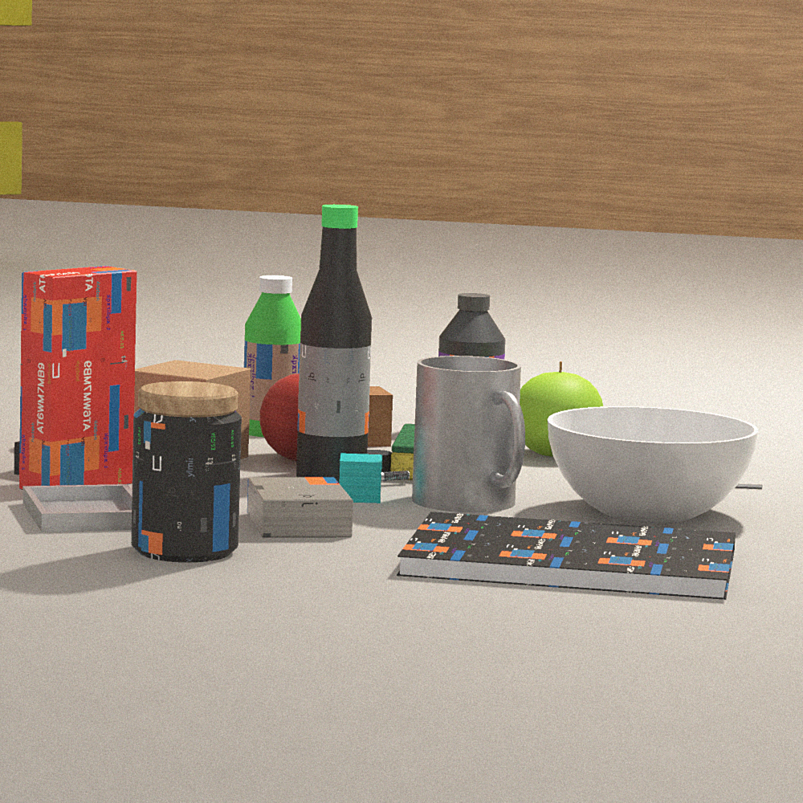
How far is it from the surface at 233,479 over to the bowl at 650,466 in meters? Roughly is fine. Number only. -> 0.3
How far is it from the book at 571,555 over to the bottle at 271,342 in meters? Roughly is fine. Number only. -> 0.6
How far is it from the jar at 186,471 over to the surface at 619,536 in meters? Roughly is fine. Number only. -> 0.3
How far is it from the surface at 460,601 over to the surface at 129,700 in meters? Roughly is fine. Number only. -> 0.3
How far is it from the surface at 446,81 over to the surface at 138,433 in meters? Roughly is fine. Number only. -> 2.7
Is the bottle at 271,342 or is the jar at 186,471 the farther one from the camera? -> bottle
